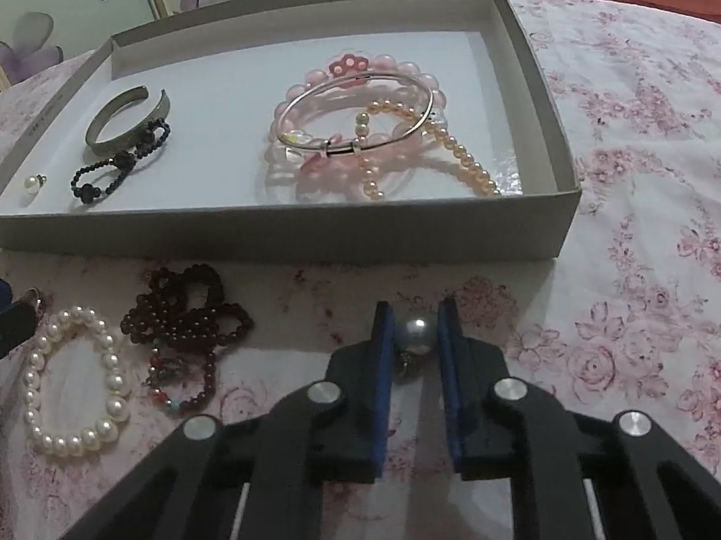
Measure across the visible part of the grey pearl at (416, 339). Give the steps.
Actual size ≈ 1.3 cm
Opposite edges: (416, 314), (416, 356)
Size in pixels = 356 − 314 = 42 px
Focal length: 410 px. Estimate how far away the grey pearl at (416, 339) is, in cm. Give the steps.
Distance from the camera = focal length × actual size / size in pixels = 410 × 1.3 / 42 = 12.7 cm
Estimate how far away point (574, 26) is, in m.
0.260
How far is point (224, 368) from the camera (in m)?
0.119
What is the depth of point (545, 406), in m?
0.069
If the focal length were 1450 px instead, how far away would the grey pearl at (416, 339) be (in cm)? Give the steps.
Distance from the camera = focal length × actual size / size in pixels = 1450 × 1.3 / 42 = 44.9 cm
